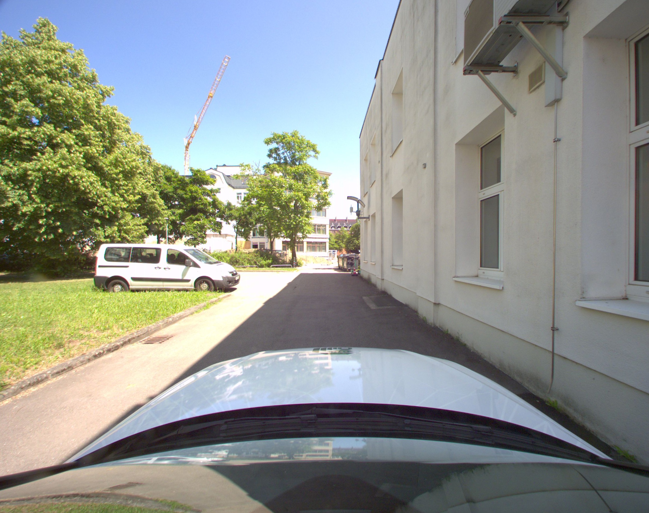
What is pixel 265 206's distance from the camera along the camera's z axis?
81.0ft

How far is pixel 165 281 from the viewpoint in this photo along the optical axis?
8.98m

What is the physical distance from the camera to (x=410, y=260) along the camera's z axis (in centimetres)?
633

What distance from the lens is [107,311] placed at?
5479mm

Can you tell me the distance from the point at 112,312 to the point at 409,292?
704 centimetres

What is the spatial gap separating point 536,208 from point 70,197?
728 inches

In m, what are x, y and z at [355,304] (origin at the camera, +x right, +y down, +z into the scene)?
(0.75, 1.41, 6.97)

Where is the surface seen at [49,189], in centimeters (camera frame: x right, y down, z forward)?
(-1368, -318, 1189)

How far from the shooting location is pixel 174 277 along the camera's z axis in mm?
8941

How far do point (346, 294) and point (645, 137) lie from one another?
284 inches

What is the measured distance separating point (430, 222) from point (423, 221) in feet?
1.15

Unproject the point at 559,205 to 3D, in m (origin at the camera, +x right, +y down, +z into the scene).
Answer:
(2.18, -0.46, 2.30)

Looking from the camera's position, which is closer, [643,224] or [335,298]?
[643,224]

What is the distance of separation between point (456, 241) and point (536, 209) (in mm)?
1702

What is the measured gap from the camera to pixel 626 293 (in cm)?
214

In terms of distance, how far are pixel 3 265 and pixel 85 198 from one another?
50.7ft

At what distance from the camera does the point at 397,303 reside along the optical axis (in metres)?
6.92

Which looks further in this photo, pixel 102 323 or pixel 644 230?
pixel 102 323

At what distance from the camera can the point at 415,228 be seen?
6007mm

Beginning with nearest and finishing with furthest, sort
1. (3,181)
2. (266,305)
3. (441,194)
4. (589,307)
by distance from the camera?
1. (589,307)
2. (441,194)
3. (266,305)
4. (3,181)

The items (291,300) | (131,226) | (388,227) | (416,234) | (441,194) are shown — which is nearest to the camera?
(441,194)

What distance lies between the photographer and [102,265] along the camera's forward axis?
868 cm

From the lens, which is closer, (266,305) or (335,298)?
(266,305)
